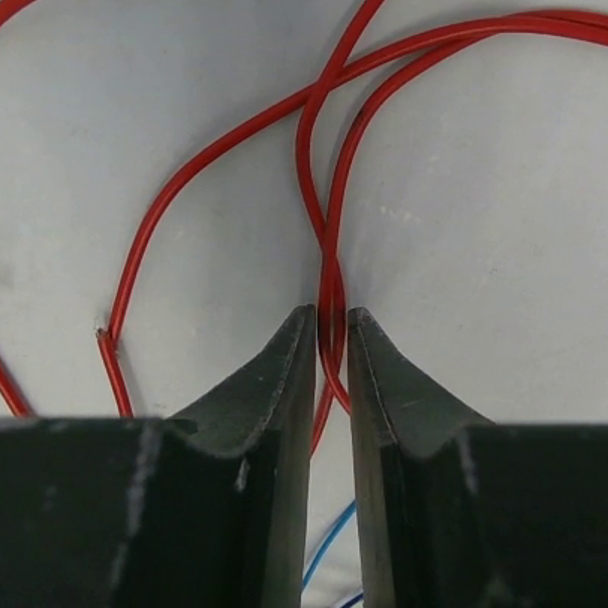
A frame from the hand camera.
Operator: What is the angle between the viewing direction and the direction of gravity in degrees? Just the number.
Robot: 30
